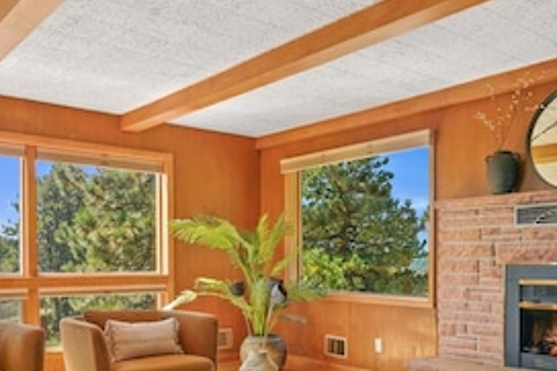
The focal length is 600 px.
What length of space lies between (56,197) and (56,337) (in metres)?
1.24

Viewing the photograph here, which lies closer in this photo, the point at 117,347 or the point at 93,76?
the point at 117,347

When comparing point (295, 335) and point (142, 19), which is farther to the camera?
point (295, 335)

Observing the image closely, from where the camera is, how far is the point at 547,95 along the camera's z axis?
14.0 feet

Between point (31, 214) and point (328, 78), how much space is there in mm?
2787

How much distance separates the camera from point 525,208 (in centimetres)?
419

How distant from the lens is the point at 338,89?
16.3ft

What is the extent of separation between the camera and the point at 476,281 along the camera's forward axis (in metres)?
4.44

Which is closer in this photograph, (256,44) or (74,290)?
(256,44)

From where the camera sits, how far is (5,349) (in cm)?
371

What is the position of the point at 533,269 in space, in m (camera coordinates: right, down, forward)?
(1.81, 0.60, 4.08)

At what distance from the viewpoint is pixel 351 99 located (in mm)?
5253

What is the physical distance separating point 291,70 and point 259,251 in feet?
3.90

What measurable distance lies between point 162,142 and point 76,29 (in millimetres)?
2362

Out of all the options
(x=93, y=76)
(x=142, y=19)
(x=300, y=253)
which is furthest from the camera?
(x=300, y=253)

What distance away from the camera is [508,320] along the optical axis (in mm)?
4165

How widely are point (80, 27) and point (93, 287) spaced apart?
262 cm

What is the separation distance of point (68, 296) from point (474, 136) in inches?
148

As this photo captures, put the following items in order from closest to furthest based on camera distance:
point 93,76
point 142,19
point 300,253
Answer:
point 142,19
point 93,76
point 300,253

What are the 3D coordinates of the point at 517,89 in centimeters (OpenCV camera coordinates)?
(177, -69, 446)

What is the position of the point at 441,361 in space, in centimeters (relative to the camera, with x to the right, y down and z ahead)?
(125, 135, 437)

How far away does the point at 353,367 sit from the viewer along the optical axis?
5.58 metres

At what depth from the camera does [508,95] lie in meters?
4.53
